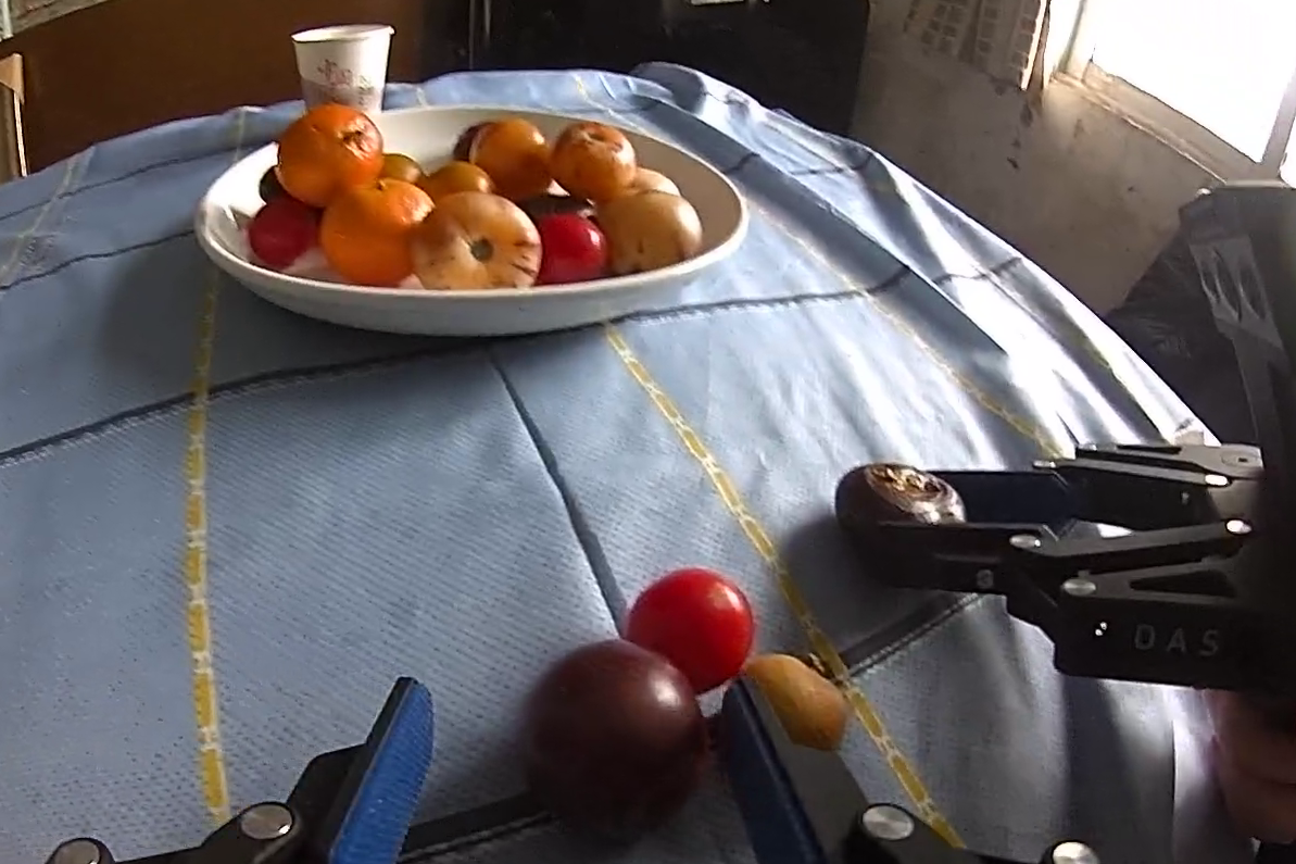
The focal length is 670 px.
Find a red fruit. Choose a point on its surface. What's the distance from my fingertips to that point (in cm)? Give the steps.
Where the fingertips would meet: at (573, 704), depth ≈ 13.1 cm
Red fruit: at (690, 615), depth ≈ 14.3 cm
Forward = object depth - fingertip depth = 14.3 - 13.1 = 1.2 cm
Right of the fingertips ≈ 2.5 cm
Down from the fingertips ≈ -1.6 cm
Total distance = √(forward² + right² + down²) = √(1.2² + 2.5² + (-1.6)²) = 3.2 cm
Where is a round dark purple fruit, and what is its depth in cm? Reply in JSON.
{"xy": [612, 737], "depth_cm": 11.4}
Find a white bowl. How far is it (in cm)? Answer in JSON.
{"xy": [424, 134], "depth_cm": 35.1}
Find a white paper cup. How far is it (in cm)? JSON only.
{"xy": [340, 60], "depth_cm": 35.6}
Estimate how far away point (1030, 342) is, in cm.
31.3
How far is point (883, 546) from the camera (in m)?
0.173
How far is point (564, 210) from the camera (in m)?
0.262
